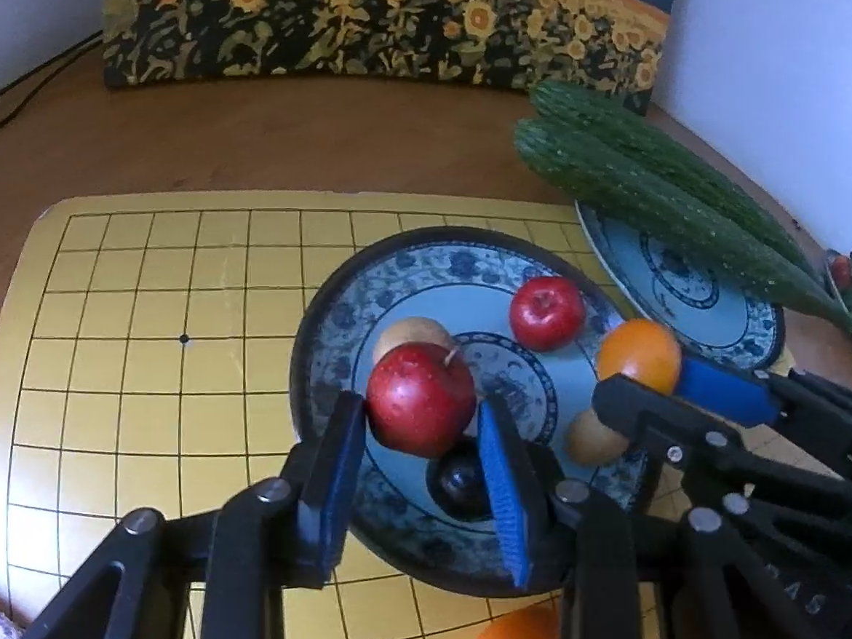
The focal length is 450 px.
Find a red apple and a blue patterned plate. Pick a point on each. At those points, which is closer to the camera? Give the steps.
Red apple: at (419, 397), depth ≈ 10.7 cm
Blue patterned plate: at (328, 318), depth ≈ 15.6 cm
Compare the depths: 10.7 < 15.6
Closer: red apple
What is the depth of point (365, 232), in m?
0.202
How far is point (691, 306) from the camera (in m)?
0.226
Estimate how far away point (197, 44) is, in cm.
23.8
